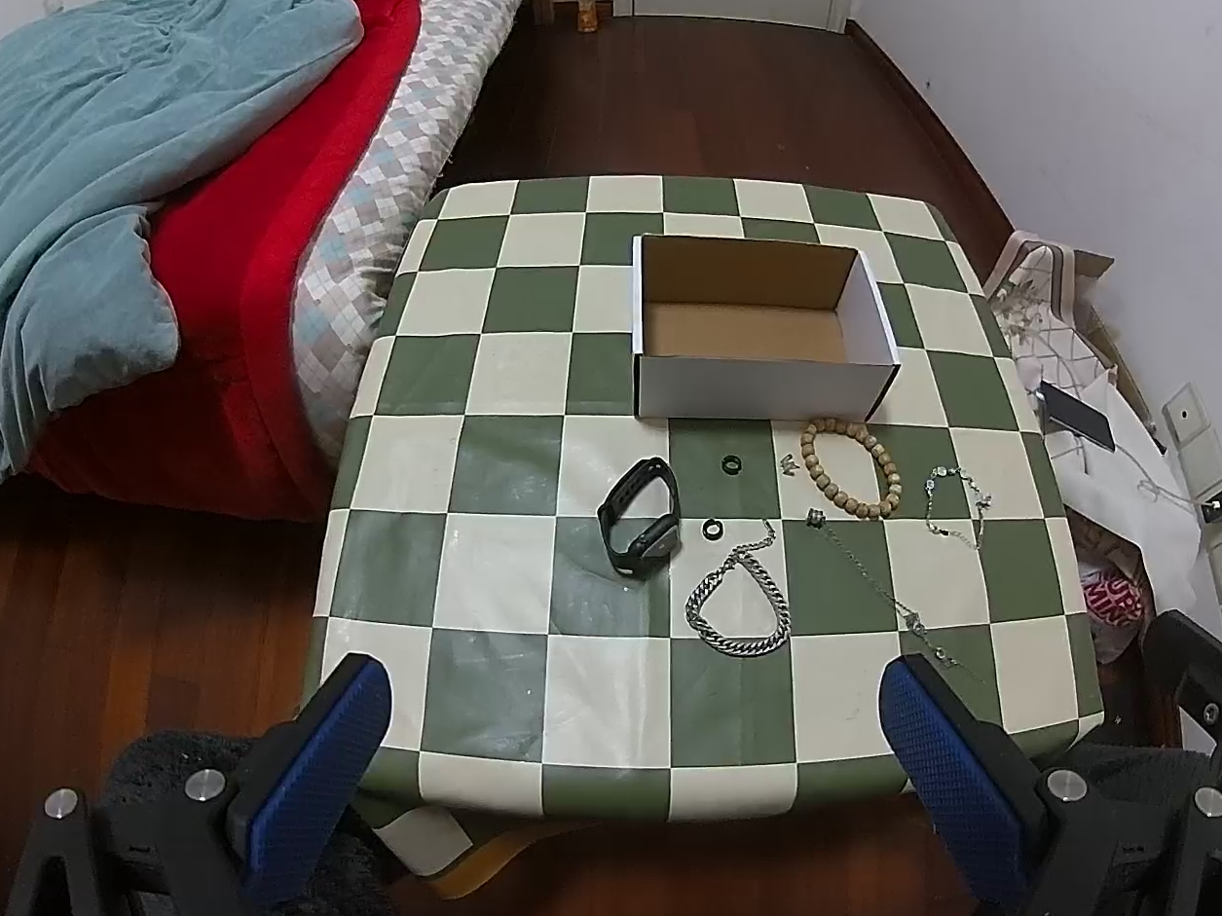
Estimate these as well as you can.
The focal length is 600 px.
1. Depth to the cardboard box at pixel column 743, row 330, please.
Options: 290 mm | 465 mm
465 mm
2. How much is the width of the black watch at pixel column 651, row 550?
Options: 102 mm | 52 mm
52 mm
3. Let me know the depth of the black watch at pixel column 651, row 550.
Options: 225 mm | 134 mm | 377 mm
377 mm
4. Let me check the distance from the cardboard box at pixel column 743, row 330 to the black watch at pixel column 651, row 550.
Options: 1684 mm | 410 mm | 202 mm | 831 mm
202 mm
